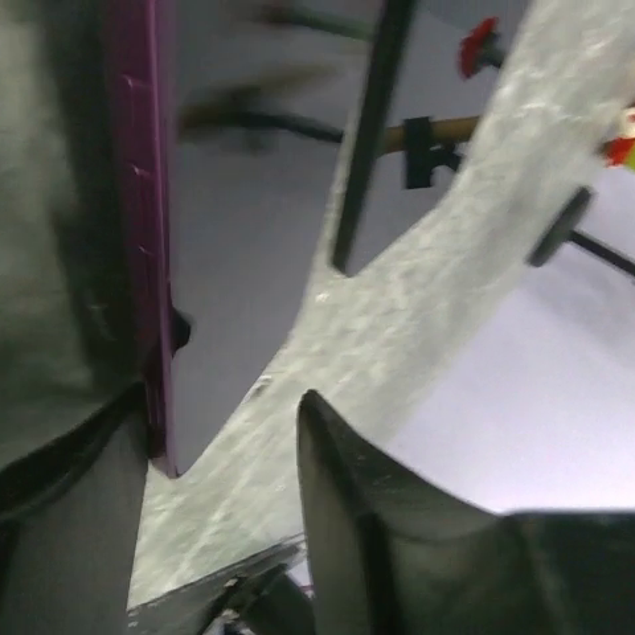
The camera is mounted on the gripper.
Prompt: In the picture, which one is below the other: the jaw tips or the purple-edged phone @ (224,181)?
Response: the jaw tips

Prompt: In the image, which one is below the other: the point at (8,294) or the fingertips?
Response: the fingertips

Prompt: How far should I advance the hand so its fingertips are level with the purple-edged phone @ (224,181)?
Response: 0.013 m

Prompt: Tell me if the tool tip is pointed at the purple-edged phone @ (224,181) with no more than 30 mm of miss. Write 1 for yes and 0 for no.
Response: 0

